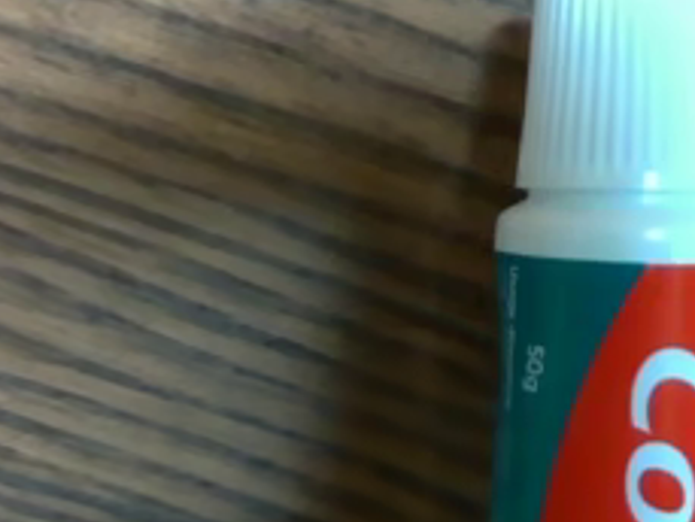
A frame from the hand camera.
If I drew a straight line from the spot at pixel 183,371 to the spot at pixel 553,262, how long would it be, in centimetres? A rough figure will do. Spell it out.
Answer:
four centimetres
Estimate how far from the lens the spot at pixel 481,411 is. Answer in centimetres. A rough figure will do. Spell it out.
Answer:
nine centimetres
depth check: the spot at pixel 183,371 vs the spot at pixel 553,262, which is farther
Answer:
the spot at pixel 183,371
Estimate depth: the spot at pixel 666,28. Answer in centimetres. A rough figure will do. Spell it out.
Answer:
seven centimetres
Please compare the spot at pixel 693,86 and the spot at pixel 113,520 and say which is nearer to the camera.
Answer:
the spot at pixel 693,86
